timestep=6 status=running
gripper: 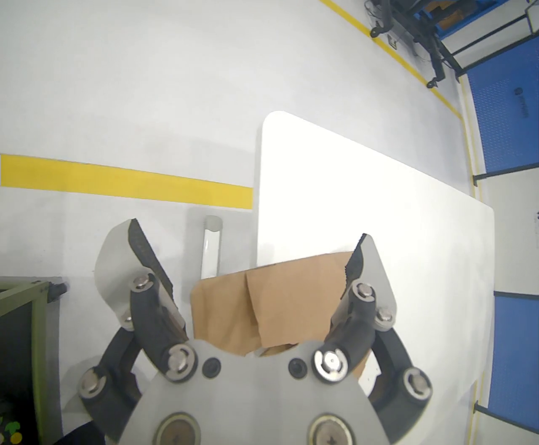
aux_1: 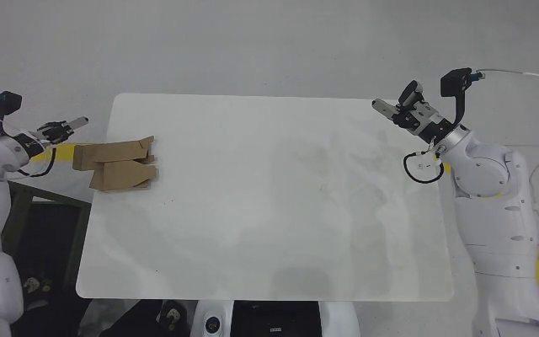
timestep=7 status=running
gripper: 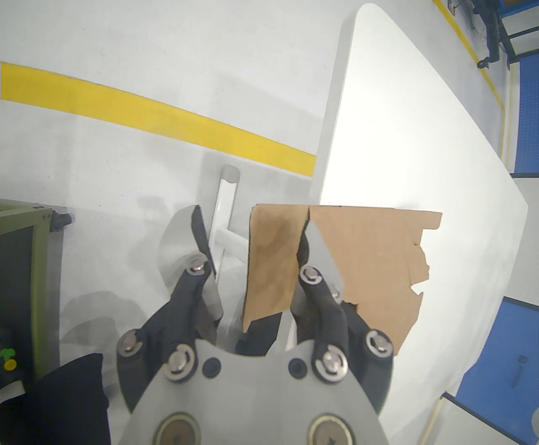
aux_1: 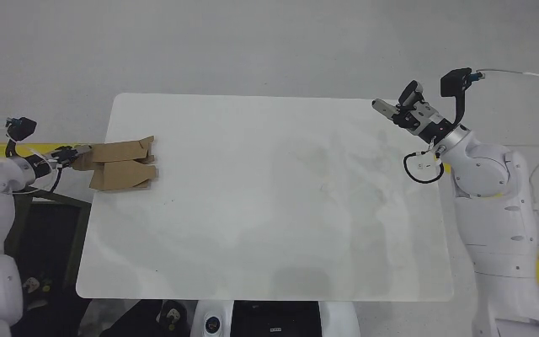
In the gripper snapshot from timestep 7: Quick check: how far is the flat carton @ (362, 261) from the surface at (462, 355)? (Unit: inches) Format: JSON {"value_in": 26.5}
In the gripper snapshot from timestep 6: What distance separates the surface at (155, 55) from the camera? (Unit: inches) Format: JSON {"value_in": 29.6}
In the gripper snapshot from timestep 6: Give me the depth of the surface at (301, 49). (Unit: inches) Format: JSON {"value_in": 44.5}
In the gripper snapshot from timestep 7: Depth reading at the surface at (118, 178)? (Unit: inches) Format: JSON {"value_in": 23.4}
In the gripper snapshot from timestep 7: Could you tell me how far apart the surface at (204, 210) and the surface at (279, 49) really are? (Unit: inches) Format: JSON {"value_in": 27.5}
